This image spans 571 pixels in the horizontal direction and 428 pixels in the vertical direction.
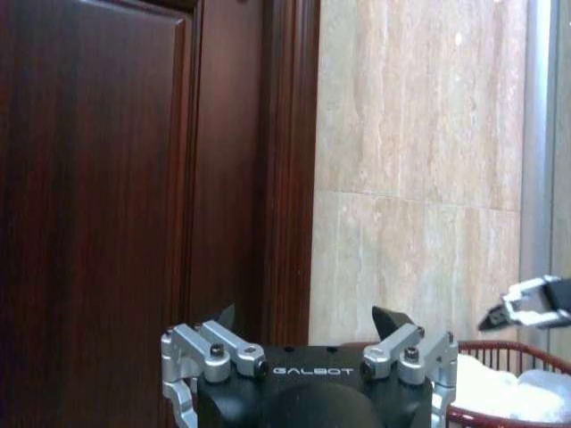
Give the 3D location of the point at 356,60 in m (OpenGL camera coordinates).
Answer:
(0.115, 0.204, -0.515)

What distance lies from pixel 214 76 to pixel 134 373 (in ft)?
1.38

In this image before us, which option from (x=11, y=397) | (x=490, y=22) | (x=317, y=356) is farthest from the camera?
(x=490, y=22)

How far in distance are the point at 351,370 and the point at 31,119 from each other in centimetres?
57.6

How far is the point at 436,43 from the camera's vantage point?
22.32 inches

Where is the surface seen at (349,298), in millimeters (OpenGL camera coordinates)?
(100, -110, -501)

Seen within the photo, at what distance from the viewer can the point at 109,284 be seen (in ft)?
1.60

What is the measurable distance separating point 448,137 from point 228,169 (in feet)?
1.41

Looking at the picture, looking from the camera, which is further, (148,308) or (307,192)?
(148,308)

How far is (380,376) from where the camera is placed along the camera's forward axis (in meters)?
0.12

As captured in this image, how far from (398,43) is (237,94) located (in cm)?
30.8

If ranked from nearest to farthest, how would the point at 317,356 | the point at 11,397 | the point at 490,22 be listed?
the point at 317,356 < the point at 11,397 < the point at 490,22

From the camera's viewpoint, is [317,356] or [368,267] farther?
[368,267]

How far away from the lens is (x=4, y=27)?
45.1 cm

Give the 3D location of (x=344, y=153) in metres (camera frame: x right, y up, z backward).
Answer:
(0.093, 0.078, -0.504)

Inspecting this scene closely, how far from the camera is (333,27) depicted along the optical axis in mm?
503

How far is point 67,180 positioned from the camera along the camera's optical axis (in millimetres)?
472

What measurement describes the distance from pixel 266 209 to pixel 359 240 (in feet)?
0.56

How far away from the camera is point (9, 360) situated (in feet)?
1.48

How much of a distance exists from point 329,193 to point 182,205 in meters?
0.26

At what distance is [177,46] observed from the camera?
521 millimetres

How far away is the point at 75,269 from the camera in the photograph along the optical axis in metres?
0.47

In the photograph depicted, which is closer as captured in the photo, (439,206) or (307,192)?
(307,192)
